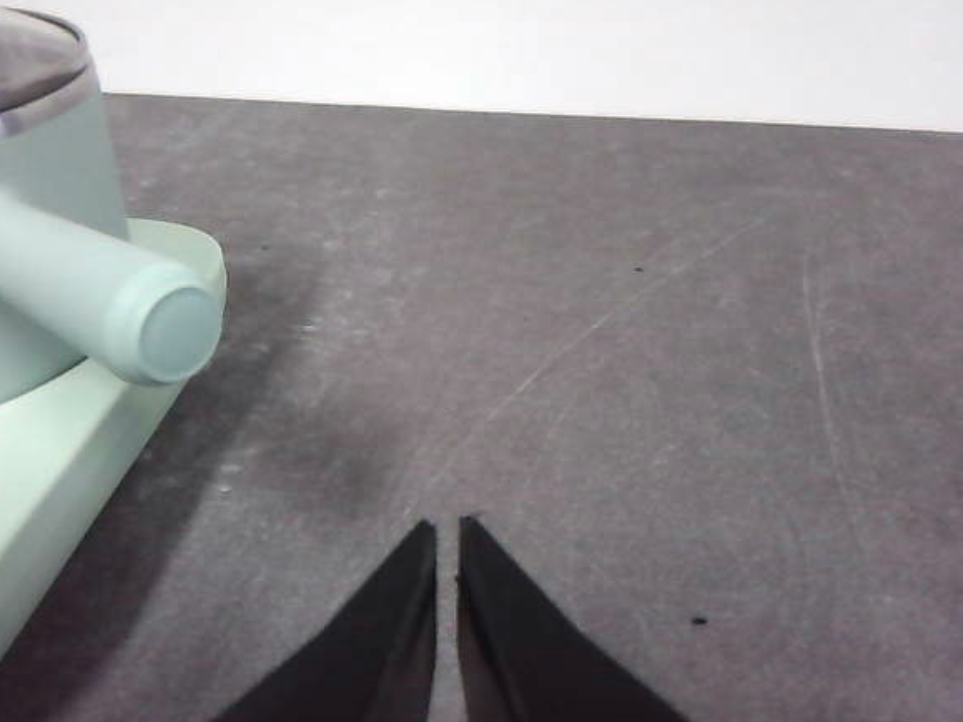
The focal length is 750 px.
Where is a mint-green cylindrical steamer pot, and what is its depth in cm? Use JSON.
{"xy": [25, 280], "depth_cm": 19.6}
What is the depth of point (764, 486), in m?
0.295
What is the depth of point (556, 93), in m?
0.659
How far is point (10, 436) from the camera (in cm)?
22.8
